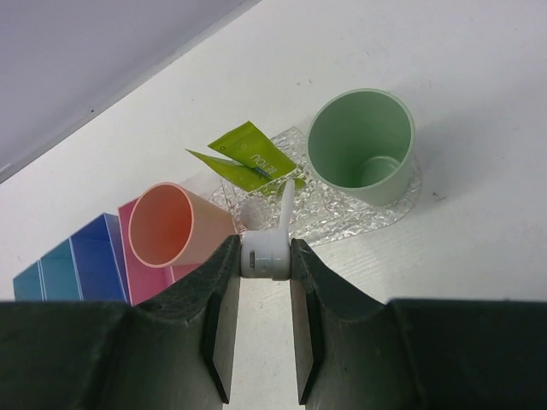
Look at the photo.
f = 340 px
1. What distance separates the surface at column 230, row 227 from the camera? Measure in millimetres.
approximately 399 mm
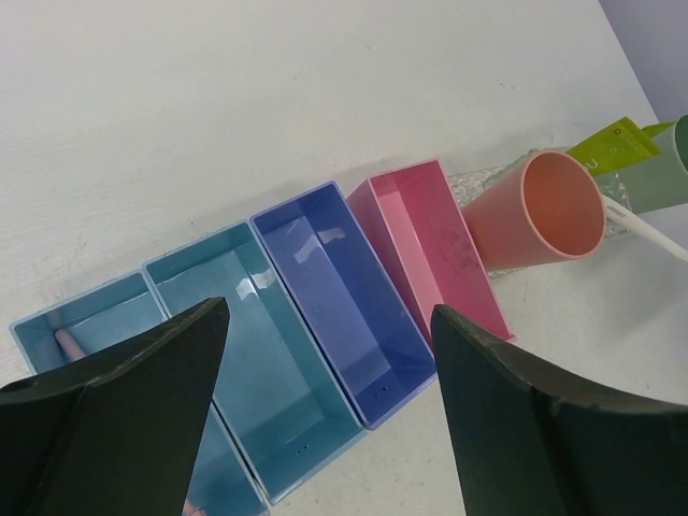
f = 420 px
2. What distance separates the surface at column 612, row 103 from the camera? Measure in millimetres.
approximately 590 mm
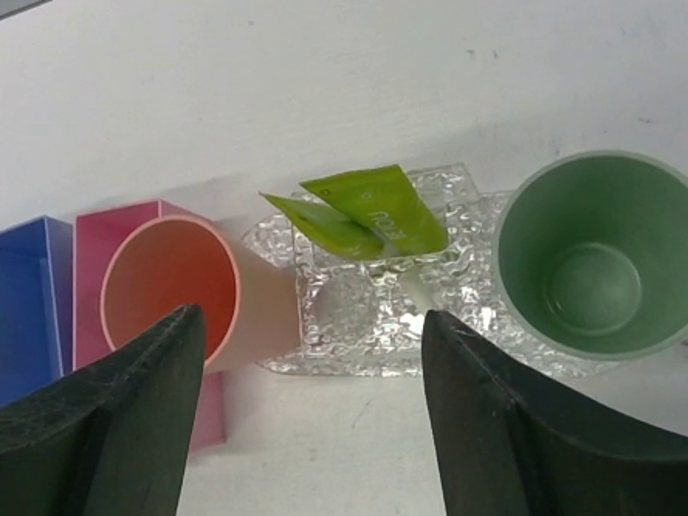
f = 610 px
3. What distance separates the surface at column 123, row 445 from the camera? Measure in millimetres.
approximately 88 mm
